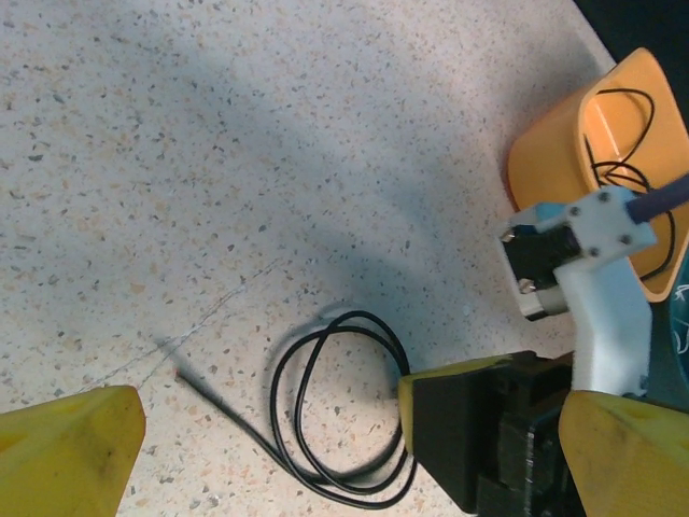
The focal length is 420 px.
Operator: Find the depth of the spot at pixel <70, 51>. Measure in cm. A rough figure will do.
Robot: 17 cm
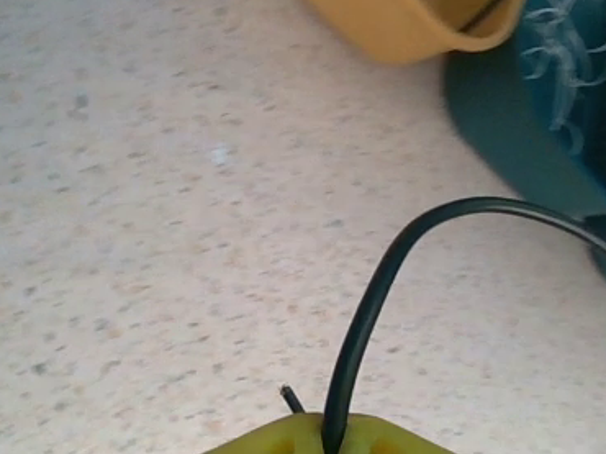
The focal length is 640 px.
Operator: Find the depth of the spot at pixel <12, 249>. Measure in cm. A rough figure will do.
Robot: 24 cm
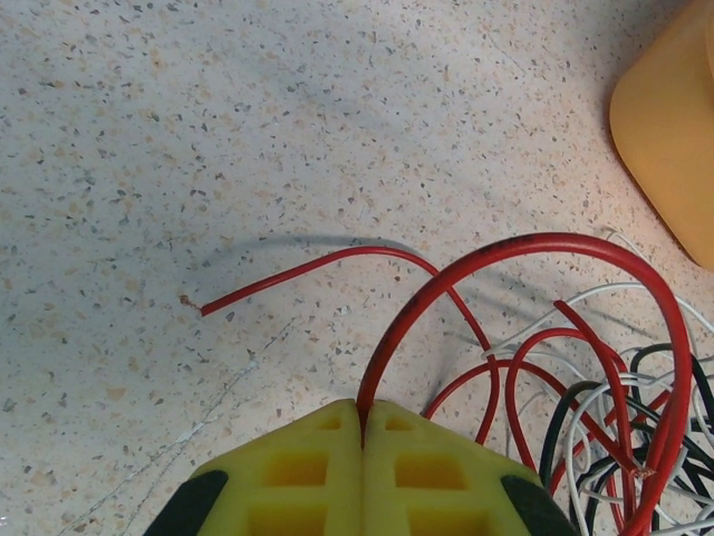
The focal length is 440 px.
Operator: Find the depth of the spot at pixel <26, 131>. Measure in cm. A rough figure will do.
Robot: 14 cm
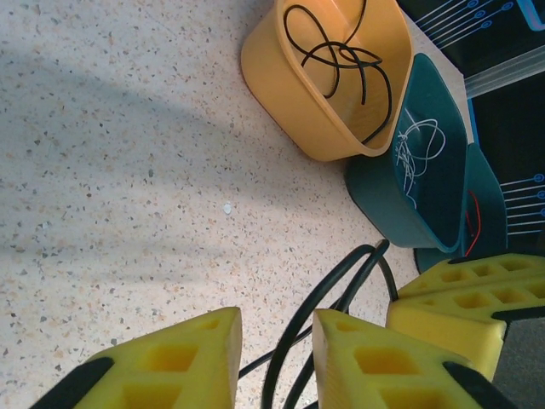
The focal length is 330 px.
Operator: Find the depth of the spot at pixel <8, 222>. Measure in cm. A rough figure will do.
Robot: 17 cm
